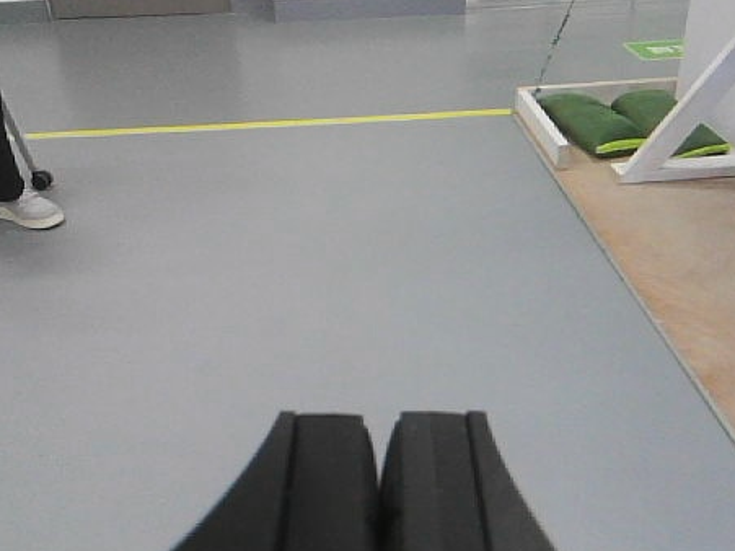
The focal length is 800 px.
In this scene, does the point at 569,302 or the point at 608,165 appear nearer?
the point at 569,302

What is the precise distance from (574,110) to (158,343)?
5.033 ft

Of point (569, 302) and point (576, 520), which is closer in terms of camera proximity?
point (576, 520)

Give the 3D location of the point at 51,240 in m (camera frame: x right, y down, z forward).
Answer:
(-0.825, -0.092, 2.132)

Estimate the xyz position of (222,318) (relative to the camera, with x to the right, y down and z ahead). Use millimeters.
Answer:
(-318, 94, 1774)

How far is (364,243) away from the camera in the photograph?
6.687ft

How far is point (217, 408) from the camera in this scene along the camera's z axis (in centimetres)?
151.4

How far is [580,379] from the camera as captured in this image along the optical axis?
60.83 inches

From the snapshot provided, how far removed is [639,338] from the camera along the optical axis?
64.82 inches

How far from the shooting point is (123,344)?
1.710 m

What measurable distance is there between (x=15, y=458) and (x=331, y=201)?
1109 mm

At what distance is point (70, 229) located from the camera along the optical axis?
2184mm

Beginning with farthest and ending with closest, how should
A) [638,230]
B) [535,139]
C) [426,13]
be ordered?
[426,13], [535,139], [638,230]

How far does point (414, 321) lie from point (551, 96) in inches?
50.89

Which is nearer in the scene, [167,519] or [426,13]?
[167,519]

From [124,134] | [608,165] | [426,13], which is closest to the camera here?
[608,165]

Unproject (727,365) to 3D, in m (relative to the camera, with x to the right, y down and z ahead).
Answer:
(0.689, 0.173, 1.539)

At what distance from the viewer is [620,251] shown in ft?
6.322

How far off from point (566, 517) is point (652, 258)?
33.34 inches

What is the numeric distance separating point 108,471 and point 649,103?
6.494 feet

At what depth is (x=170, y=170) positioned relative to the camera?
2490 mm

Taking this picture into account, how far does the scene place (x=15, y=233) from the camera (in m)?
2.169

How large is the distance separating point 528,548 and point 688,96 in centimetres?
225.2
